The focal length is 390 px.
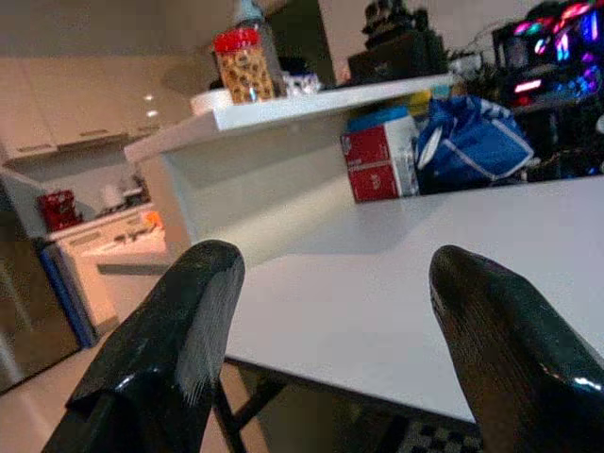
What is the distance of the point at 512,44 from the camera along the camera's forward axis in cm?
119.9

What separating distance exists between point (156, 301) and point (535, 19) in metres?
1.44

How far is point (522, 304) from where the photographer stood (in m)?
0.07

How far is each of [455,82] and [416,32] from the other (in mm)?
250

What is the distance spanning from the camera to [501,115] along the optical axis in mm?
943

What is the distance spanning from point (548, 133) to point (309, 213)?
0.67 metres

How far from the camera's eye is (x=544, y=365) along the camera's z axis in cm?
5.8

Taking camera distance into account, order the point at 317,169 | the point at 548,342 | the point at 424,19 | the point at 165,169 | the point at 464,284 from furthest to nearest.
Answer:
the point at 424,19 → the point at 317,169 → the point at 165,169 → the point at 464,284 → the point at 548,342

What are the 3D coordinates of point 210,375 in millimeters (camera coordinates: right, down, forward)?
(-19, 29, 76)

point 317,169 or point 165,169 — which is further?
point 317,169

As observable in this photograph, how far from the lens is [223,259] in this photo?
0.09m

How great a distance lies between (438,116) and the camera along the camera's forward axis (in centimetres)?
95.6

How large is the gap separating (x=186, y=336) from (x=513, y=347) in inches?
2.16

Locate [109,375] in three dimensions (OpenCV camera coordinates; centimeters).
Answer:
(-3.0, 2.3, 5.8)

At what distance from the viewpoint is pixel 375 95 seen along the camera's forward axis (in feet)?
2.83

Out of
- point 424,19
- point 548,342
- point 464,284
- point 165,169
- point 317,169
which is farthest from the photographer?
point 424,19

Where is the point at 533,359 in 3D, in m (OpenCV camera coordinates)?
(0.036, 0.021, 0.060)

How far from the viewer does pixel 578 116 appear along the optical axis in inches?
37.20

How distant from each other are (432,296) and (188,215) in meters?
0.66

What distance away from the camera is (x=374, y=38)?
1.15m

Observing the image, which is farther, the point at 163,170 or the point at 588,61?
the point at 588,61

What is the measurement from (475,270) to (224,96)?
2.170ft
